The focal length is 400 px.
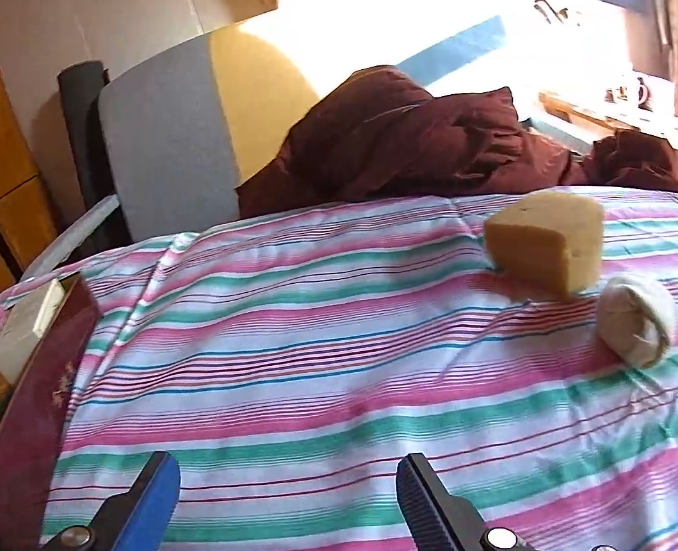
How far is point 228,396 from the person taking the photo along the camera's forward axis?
222mm

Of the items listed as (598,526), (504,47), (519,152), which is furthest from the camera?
(504,47)

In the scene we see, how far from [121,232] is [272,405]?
1058 mm

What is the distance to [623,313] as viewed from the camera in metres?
0.189

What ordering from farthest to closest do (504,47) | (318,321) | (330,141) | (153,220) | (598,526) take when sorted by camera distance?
(153,220)
(504,47)
(330,141)
(318,321)
(598,526)

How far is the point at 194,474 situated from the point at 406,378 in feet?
0.418

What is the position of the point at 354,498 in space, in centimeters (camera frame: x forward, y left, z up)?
(15.4, -0.9, -9.7)

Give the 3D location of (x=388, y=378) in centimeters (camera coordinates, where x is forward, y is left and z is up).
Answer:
(21.7, -2.9, -5.8)

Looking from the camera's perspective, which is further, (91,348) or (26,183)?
(26,183)

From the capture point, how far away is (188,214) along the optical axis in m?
1.001

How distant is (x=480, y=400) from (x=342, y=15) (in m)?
0.967

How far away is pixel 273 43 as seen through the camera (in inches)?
33.79

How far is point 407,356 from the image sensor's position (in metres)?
0.231

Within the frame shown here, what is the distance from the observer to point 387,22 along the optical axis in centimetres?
83.0

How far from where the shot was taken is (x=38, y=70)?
0.996 m

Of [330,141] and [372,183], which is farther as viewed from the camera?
[330,141]

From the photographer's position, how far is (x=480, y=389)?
0.201 meters

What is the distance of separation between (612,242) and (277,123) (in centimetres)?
79.5

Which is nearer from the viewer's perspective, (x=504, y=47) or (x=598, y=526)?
(x=598, y=526)

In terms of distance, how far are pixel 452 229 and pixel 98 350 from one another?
337mm

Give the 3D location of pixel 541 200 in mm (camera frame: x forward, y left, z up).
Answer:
(279, -160, 65)

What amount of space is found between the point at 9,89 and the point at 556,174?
1.725 meters

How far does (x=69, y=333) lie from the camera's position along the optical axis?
0.259 meters
